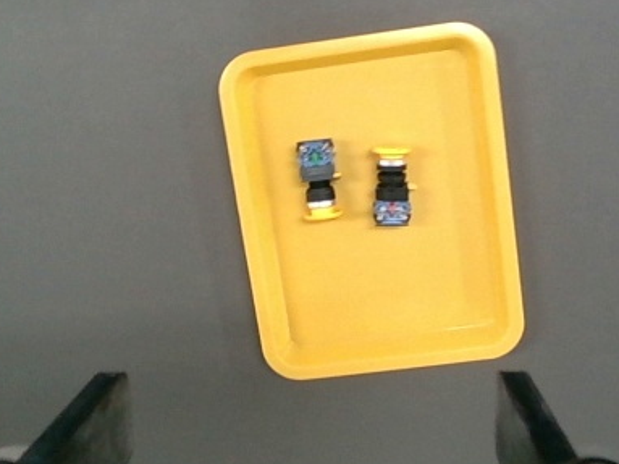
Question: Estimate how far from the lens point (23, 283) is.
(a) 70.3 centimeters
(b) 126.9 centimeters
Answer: (a) 70.3 centimeters

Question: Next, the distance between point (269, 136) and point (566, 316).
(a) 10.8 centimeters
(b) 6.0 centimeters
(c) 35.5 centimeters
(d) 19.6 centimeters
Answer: (c) 35.5 centimeters

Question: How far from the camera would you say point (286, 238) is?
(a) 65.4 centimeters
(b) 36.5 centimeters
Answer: (a) 65.4 centimeters

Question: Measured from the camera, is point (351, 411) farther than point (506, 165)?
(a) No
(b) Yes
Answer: (b) Yes

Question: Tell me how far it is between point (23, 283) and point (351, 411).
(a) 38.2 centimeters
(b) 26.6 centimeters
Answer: (a) 38.2 centimeters

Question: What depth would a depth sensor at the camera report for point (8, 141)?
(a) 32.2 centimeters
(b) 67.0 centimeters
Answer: (b) 67.0 centimeters

